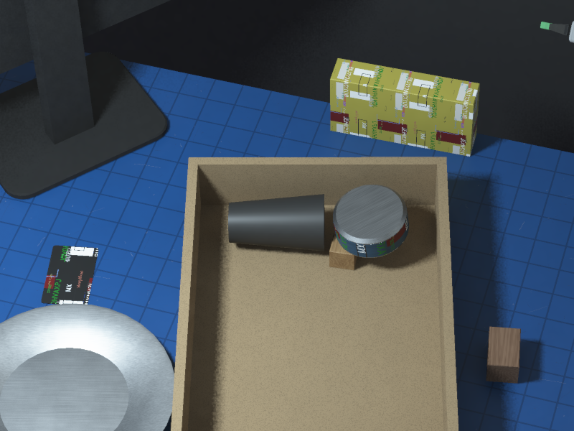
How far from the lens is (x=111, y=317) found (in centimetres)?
232.4

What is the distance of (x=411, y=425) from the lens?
2.236 m

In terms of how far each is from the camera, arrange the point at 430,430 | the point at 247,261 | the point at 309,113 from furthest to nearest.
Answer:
the point at 309,113 > the point at 247,261 > the point at 430,430

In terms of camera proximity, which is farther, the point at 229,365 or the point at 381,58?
the point at 381,58

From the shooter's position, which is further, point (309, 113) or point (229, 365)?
point (309, 113)

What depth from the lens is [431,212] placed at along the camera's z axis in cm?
243.2

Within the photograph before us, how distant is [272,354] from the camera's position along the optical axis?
2.302m

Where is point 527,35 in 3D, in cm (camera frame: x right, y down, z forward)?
(33.3, -24.9, 285.5)

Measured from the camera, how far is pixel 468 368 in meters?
2.288

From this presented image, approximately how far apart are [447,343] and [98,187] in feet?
1.652

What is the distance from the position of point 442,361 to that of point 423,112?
1.130 ft

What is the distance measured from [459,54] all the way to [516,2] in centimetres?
14.2

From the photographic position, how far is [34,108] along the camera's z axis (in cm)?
254.7

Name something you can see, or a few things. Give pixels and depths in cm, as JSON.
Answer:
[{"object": "cup", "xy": [279, 222], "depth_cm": 235.5}, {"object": "box", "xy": [404, 106], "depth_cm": 245.8}]

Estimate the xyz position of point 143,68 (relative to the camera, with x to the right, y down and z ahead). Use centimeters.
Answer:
(-18.1, -18.5, 260.1)

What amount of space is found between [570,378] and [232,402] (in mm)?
375

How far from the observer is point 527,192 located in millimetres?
2454

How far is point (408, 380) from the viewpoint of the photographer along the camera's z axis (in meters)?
2.275
